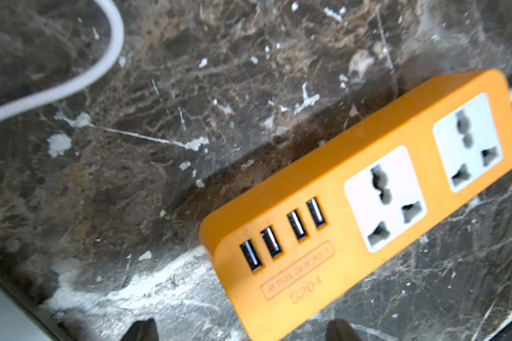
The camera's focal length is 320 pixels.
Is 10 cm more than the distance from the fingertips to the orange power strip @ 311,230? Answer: yes
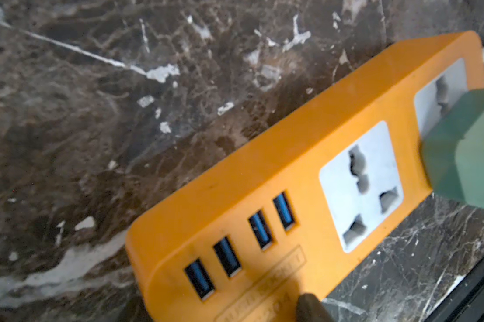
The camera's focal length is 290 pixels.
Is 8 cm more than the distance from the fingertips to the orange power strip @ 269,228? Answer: yes
